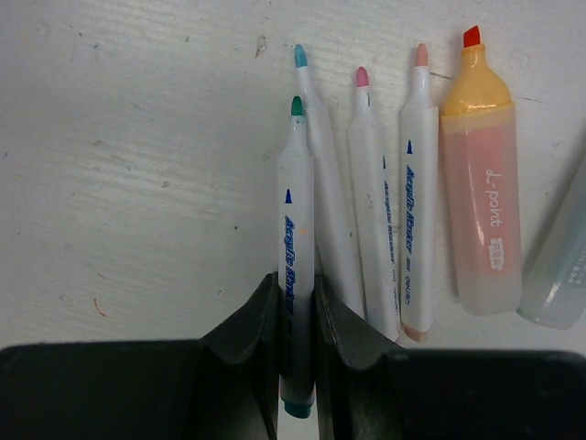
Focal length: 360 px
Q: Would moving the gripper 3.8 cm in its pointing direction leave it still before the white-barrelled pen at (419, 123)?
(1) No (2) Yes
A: (1) No
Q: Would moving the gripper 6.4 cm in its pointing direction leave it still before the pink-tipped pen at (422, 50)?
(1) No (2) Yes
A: (1) No
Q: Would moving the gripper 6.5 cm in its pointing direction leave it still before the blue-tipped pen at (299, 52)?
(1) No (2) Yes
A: (1) No
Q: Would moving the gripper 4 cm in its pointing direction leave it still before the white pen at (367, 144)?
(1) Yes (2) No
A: (2) No
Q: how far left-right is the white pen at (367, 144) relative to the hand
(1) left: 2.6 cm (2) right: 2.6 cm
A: (2) right: 2.6 cm
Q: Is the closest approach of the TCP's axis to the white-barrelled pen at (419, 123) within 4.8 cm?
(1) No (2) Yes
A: (1) No
